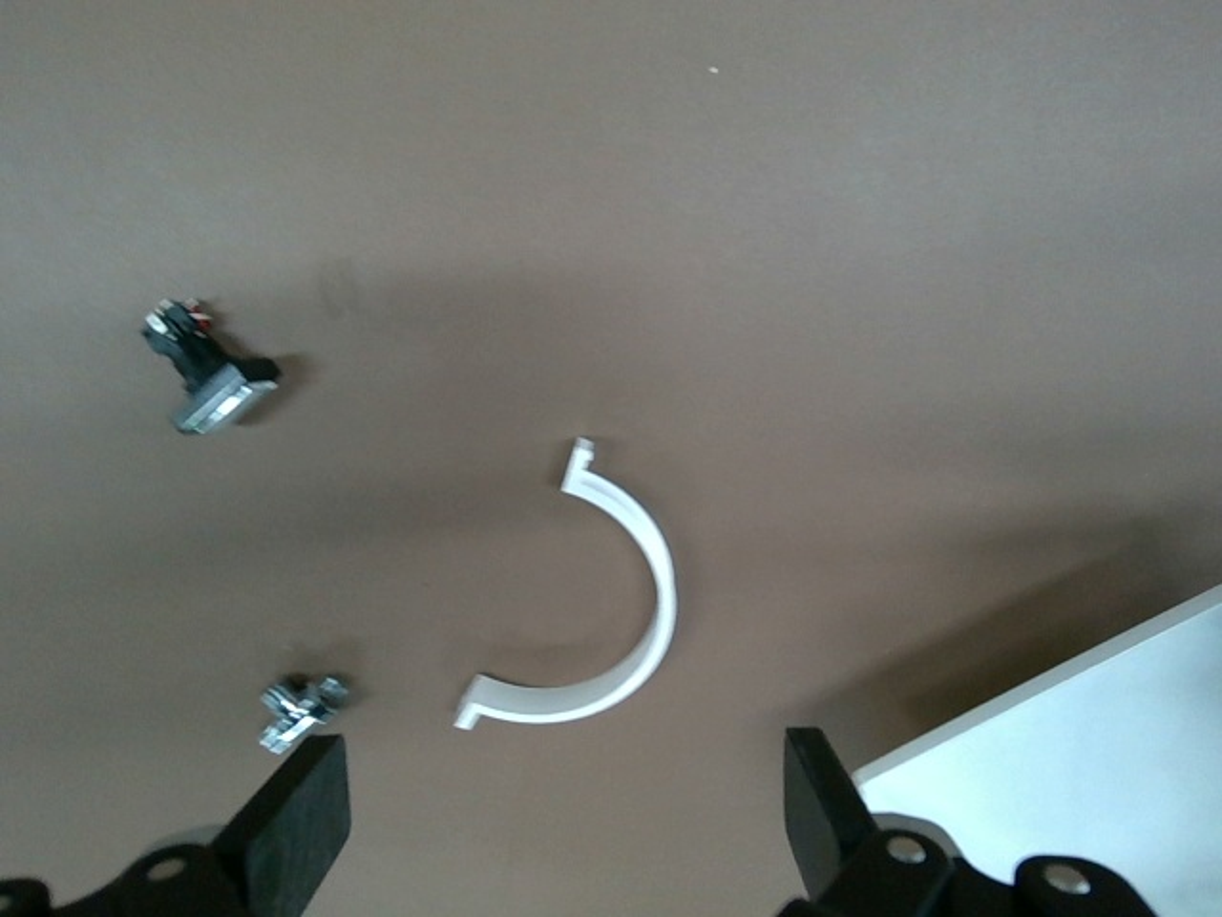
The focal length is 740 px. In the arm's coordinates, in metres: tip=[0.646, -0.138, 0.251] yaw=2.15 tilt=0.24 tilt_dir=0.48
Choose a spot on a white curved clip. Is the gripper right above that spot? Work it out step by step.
White curved clip: at (493, 698)
Spot straight below the gripper: (608, 424)
Gap right in the picture: about -0.075 m
Gap up in the picture: about -0.172 m
Picture right, in the arm's axes = (cos(yaw), sin(yaw)) = (cos(2.15), sin(2.15)) = (-0.547, 0.837)
Picture up, in the arm's axes = (-sin(yaw), cos(yaw)) = (-0.837, -0.547)
Move = gap right * picture right + gap up * picture up = -0.075 * (-0.547, 0.837) + (-0.172) * (-0.837, -0.547) = (0.185, 0.031) m
Goal = tip + move = (0.646, -0.138) + (0.185, 0.031) = (0.831, -0.107) m
Length of the move = sqrt(0.185^2 + 0.031^2) = 0.188 m
Lined up (within 0.02 m)? 0.188 >= 0.02, so no
